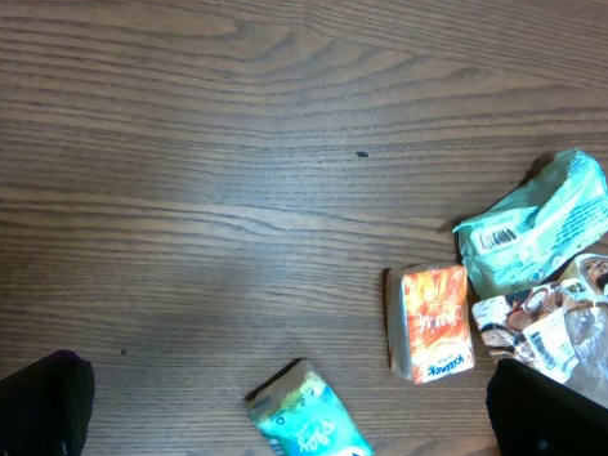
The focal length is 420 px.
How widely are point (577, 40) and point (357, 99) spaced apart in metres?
0.201

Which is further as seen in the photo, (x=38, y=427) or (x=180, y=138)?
(x=180, y=138)

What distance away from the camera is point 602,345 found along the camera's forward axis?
31.4 centimetres

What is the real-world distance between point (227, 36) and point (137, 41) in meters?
0.056

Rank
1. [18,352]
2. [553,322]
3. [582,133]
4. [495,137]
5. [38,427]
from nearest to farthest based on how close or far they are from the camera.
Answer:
[38,427] → [18,352] → [553,322] → [495,137] → [582,133]

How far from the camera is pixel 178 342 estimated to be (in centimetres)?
26.3

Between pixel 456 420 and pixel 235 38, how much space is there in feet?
1.038

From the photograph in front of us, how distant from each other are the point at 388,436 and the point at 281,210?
0.591ft

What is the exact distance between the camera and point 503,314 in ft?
0.996

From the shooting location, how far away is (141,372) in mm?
257

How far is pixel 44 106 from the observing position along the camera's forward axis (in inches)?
9.50

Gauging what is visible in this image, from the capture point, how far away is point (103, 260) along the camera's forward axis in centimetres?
25.1

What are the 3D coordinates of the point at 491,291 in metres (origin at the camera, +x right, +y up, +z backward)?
(0.136, -0.046, -0.308)

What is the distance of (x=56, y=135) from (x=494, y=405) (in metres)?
0.260

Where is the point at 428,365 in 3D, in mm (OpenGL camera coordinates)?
(82, -91, -280)

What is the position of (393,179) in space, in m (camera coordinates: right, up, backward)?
(0.064, 0.034, -0.302)

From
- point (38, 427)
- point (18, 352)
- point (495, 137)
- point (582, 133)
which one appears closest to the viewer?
point (38, 427)

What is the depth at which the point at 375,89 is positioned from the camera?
0.977ft

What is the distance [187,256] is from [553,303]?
0.259 meters

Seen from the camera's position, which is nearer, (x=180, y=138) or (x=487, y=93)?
(x=180, y=138)

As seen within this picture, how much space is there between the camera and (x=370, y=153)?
0.297 metres

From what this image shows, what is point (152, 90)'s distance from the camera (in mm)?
258

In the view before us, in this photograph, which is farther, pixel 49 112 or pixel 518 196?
pixel 518 196
